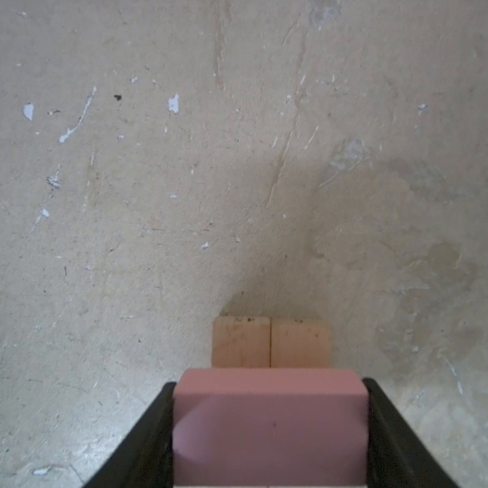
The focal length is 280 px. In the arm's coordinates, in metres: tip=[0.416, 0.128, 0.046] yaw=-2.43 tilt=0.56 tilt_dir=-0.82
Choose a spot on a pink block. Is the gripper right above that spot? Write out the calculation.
Pink block: pixel (247, 424)
Spot straight below the gripper: (261, 399)
Offset right in the picture ≈ -0.004 m
Offset up in the picture ≈ -0.002 m
Picture right, in the arm's axes = (cos(yaw), sin(yaw)) = (cos(-2.43), sin(-2.43)) = (-0.757, -0.653)
Picture up, in the arm's axes = (-sin(yaw), cos(yaw)) = (0.653, -0.757)
Move = offset right × picture right + offset up × picture up = -0.004 × (-0.757, -0.653) + (-0.002) × (0.653, -0.757) = (0.002, 0.004) m
Target = tip + move = (0.416, 0.128) + (0.002, 0.004) = (0.418, 0.132) m
Distance to move = √(0.002² + 0.004²) = 0.004 m
Lined up (within 0.02 m)? 0.004 < 0.02, so yes
